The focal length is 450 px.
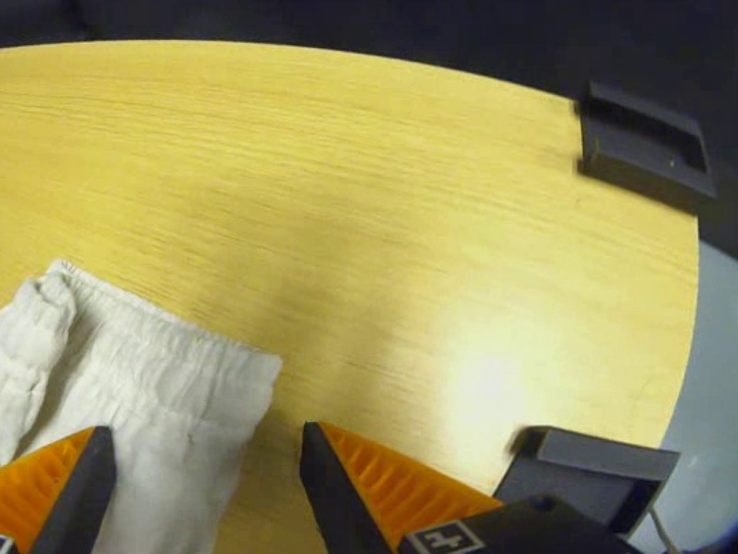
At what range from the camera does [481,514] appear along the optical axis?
0.287 feet

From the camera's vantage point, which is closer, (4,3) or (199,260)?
(199,260)

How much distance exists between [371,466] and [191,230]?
0.151 metres

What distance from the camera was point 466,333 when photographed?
185 millimetres

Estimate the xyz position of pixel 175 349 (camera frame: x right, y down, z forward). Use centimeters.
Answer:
(-8.1, 3.7, 17.3)

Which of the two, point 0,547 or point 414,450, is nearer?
point 0,547

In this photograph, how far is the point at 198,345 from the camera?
0.575 ft

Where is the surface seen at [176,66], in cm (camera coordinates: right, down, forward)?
(-11.8, -16.1, 24.4)

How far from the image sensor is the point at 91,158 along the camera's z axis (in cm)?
22.4

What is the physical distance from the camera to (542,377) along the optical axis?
7.04 inches

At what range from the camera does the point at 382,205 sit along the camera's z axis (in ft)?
0.667

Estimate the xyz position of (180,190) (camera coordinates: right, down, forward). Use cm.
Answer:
(-9.6, -5.2, 21.0)

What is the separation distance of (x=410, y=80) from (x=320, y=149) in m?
0.073

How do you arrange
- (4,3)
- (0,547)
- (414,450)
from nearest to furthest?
(0,547)
(414,450)
(4,3)

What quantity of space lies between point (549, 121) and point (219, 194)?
7.34 inches

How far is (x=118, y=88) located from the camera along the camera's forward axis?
0.243 m

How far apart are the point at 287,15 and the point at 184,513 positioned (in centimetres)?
60.4

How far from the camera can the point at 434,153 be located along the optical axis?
0.212 m

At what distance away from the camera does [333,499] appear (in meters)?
0.108

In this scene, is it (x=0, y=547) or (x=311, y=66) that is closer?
(x=0, y=547)

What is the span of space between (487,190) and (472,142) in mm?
31

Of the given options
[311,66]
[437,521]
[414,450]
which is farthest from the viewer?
[311,66]

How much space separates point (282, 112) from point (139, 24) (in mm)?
481
